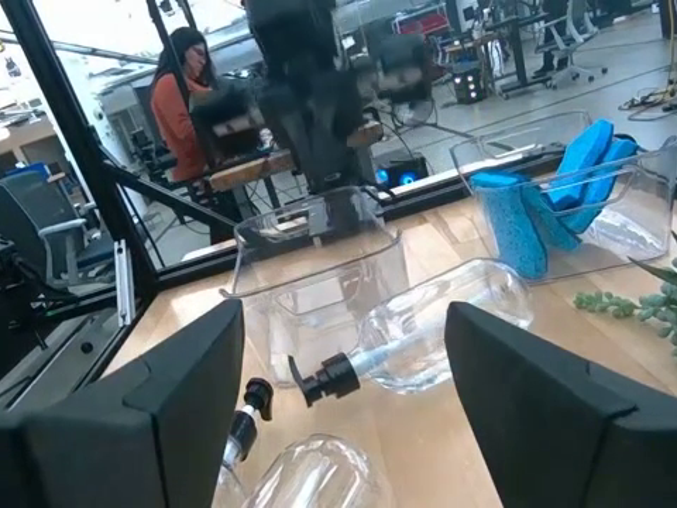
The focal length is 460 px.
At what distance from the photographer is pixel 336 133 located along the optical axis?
1.115 ft

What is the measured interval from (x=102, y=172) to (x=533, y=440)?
0.80 m

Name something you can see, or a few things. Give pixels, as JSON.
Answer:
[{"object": "person", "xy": [172, 124]}]

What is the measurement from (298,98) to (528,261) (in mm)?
283

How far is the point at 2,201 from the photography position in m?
2.88

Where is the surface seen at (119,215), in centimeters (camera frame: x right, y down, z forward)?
(-38.2, -6.8, 75.8)

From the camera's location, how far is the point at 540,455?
0.245 ft

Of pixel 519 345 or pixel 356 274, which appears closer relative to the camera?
pixel 519 345

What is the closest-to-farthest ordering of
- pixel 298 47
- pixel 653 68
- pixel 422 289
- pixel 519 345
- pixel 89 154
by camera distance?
pixel 519 345
pixel 298 47
pixel 422 289
pixel 89 154
pixel 653 68

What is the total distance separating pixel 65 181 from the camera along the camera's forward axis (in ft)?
11.25

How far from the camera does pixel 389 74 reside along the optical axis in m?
0.35

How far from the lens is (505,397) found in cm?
8.4

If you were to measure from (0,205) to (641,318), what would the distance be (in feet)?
11.68

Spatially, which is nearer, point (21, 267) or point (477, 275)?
point (477, 275)

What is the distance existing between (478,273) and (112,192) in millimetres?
621

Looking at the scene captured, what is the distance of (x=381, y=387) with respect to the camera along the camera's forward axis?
0.39 metres

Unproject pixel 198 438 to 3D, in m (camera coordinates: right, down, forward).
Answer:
(-0.023, 0.030, 0.072)

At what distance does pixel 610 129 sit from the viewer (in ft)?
1.71
